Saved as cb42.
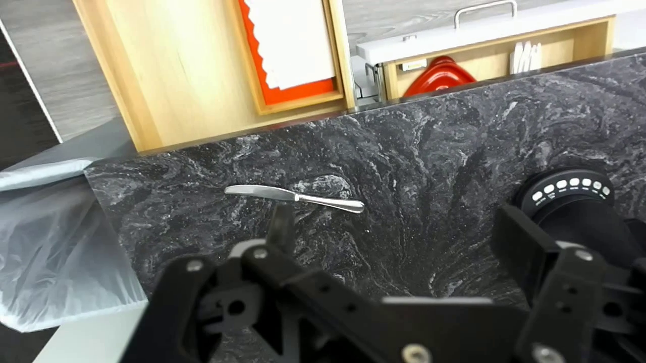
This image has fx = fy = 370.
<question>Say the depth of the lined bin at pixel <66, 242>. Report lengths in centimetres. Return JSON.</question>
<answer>{"estimate_cm": 99.7}</answer>
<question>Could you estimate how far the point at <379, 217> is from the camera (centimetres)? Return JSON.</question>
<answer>{"estimate_cm": 63.6}</answer>
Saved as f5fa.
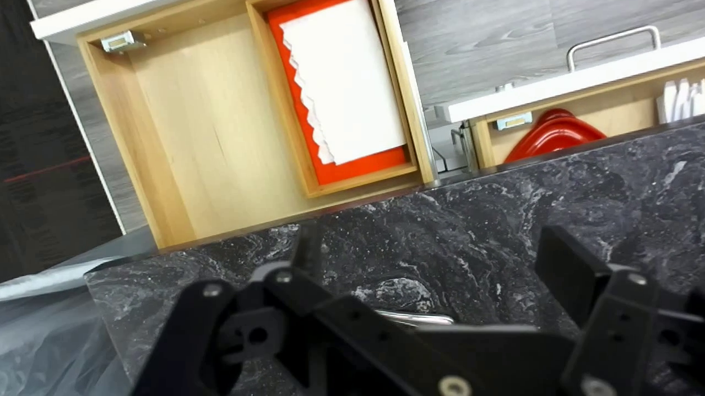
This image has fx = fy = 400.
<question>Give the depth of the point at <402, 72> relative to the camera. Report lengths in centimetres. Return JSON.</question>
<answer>{"estimate_cm": 48.4}</answer>
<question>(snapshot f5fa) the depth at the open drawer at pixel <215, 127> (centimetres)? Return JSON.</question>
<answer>{"estimate_cm": 58.7}</answer>
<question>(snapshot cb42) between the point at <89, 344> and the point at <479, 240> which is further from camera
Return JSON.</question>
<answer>{"estimate": "point at <89, 344>"}</answer>
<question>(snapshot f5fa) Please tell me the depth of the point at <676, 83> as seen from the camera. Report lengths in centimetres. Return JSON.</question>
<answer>{"estimate_cm": 50.2}</answer>
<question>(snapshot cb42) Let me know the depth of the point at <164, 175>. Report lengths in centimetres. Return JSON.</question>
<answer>{"estimate_cm": 57.6}</answer>
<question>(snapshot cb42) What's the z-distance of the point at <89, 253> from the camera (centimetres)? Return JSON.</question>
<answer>{"estimate_cm": 96.5}</answer>
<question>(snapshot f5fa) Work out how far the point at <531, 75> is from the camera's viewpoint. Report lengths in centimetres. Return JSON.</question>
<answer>{"estimate_cm": 121.9}</answer>
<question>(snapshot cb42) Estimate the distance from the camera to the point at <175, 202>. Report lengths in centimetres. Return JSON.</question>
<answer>{"estimate_cm": 59.6}</answer>
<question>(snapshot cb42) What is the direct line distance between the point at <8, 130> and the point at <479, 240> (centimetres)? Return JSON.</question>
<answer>{"estimate_cm": 164.4}</answer>
